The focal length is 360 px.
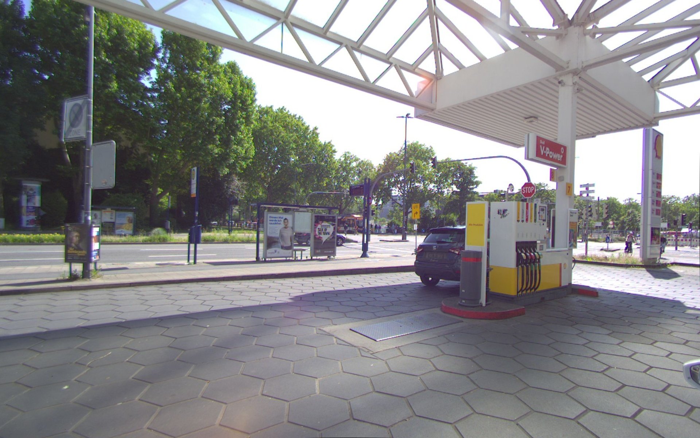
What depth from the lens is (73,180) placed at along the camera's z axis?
119ft

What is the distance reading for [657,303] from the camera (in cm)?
727

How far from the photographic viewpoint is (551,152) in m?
7.85

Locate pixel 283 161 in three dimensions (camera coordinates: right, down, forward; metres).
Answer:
(-10.91, -8.99, 56.17)

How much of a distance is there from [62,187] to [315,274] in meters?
40.5

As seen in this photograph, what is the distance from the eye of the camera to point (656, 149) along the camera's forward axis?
56.3 feet

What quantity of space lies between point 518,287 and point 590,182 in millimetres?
18558

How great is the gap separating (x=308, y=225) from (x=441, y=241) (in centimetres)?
879

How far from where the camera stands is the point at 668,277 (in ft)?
36.7

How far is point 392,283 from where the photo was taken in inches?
353

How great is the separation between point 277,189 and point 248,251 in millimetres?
43696

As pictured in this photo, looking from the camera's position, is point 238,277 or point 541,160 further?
point 238,277

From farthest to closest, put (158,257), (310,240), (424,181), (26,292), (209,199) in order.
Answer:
(424,181) → (209,199) → (310,240) → (158,257) → (26,292)

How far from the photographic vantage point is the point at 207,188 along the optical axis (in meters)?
41.9

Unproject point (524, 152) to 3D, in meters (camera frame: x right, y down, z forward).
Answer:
(3.55, -1.36, 7.39)

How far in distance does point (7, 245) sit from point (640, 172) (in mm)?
29826

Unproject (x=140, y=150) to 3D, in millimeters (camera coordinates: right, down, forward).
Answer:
(-20822, -6706, 35162)

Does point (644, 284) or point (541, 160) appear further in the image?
point (644, 284)

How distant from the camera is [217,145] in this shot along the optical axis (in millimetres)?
44481

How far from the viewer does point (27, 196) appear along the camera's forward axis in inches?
1199

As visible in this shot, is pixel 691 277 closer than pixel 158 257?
Yes

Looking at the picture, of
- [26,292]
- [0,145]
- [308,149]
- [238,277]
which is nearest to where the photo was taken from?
[26,292]

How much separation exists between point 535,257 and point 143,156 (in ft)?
123
